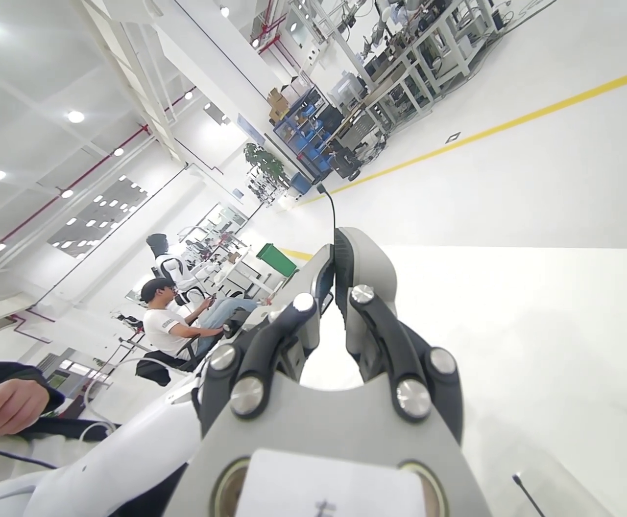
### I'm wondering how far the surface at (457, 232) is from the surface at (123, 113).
about 23.3 feet

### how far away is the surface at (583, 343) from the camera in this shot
about 0.8 feet

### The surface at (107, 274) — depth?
about 16.1 feet

